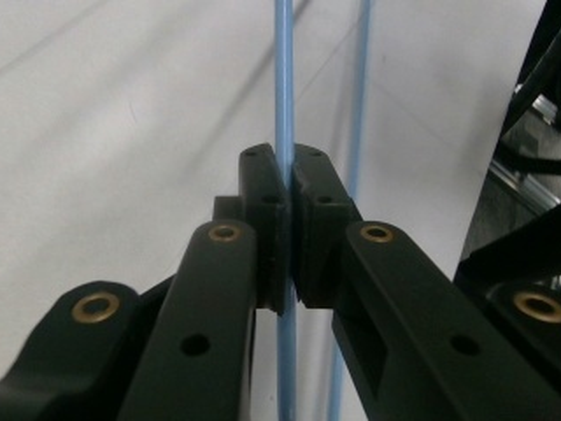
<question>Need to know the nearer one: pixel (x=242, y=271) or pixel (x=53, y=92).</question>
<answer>Pixel (x=242, y=271) is nearer the lens.</answer>
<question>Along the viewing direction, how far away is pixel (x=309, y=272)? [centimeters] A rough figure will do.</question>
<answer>Close to 9 centimeters.</answer>
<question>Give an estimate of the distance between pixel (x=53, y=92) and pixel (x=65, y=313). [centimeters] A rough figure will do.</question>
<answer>They're about 11 centimeters apart.</answer>
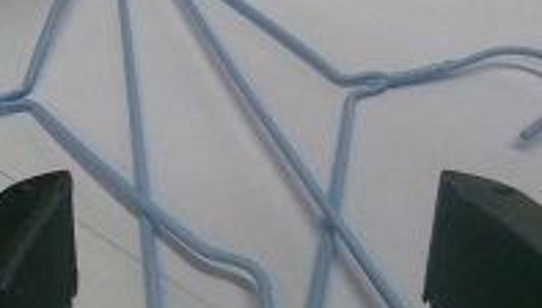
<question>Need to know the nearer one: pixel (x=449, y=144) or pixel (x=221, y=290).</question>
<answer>Pixel (x=221, y=290) is nearer the lens.</answer>
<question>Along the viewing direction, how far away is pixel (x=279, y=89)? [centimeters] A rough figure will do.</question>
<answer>Close to 29 centimeters.</answer>
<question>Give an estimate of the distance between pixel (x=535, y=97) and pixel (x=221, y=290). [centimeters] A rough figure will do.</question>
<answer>They're about 17 centimeters apart.</answer>
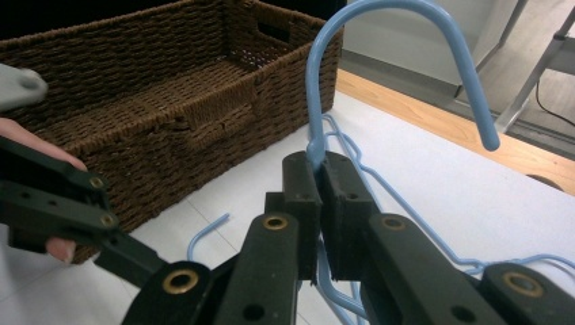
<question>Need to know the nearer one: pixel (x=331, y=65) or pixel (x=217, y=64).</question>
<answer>Pixel (x=331, y=65) is nearer the lens.</answer>
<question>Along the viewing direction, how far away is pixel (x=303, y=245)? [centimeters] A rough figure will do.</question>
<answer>Close to 8 centimeters.</answer>
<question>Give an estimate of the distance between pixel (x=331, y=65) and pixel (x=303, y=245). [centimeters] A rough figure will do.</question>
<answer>They're about 35 centimeters apart.</answer>
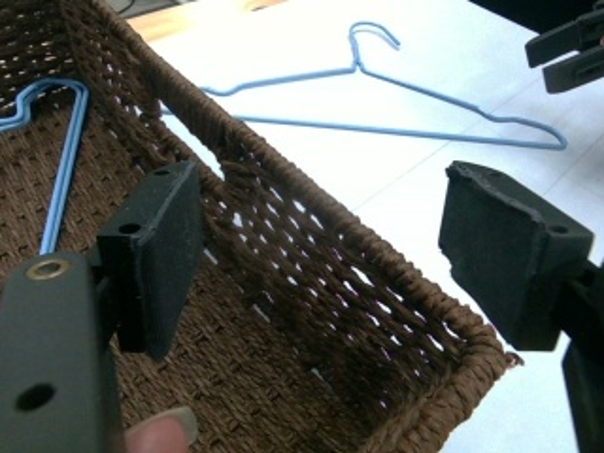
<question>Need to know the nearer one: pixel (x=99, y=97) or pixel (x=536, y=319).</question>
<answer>Pixel (x=536, y=319) is nearer the lens.</answer>
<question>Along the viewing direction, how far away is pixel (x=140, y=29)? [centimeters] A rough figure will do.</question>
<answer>Close to 48 centimeters.</answer>
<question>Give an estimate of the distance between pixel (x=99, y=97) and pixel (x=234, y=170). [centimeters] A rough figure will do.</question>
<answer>They're about 20 centimeters apart.</answer>
